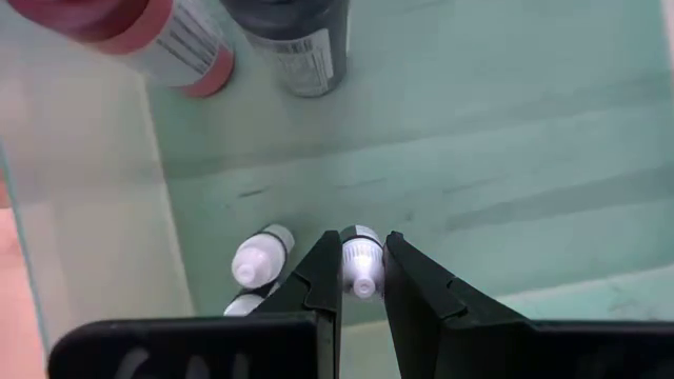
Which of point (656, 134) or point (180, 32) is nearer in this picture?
point (180, 32)

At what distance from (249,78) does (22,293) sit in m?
0.147

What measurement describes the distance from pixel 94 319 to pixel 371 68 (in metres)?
0.174

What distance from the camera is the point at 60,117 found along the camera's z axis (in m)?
0.155

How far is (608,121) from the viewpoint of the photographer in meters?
0.153

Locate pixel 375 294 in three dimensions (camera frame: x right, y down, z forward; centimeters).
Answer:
(1.0, 2.9, 9.6)

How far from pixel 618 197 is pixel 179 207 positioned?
202mm

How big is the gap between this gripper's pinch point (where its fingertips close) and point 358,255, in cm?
1.4

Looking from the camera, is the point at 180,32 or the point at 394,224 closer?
the point at 180,32

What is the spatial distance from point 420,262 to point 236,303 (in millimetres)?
76

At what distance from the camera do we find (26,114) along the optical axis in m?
0.155

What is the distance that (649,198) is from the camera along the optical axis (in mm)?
154

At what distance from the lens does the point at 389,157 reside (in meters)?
0.155

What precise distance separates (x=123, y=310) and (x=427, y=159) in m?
0.158

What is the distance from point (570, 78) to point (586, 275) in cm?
9.1

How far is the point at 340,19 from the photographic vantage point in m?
0.093

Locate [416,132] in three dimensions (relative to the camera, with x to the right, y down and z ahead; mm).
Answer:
(35, -27, 154)

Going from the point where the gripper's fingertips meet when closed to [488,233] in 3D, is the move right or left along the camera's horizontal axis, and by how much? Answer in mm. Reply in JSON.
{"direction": "right", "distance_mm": 58}

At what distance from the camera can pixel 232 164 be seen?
0.155 meters

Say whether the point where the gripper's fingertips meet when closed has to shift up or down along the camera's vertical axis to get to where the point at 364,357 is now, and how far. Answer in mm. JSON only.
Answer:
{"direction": "down", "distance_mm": 58}

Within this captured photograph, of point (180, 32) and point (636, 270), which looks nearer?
point (180, 32)

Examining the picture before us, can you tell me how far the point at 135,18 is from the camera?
0.087 meters

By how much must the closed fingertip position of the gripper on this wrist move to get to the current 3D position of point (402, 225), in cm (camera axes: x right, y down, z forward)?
(1.9, -0.4, 4.7)

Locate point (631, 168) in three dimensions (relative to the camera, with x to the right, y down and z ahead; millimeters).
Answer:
(133, -11, 154)

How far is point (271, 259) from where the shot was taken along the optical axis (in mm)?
119
